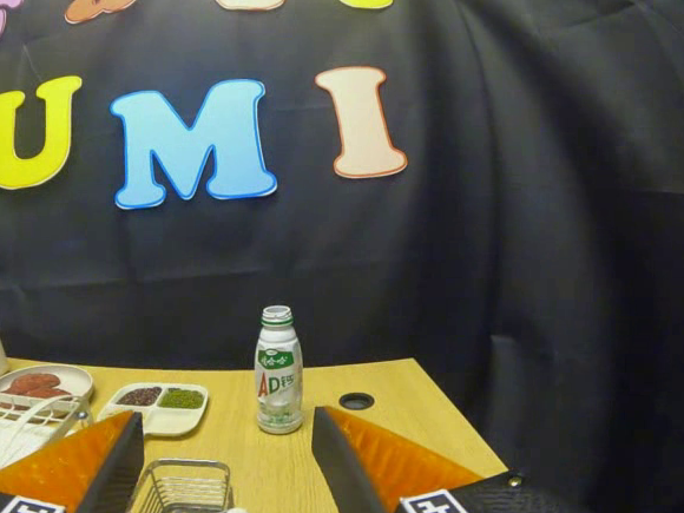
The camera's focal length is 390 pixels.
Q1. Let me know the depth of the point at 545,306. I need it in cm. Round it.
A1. 71

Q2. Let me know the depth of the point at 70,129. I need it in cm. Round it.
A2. 66

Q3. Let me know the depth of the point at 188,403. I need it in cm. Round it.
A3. 50

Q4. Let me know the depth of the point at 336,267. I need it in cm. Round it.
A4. 80

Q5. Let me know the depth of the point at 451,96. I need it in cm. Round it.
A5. 81

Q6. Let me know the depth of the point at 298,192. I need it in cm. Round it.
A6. 78

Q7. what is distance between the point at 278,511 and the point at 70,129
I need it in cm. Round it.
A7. 90

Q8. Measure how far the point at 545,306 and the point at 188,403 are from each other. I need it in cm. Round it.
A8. 69

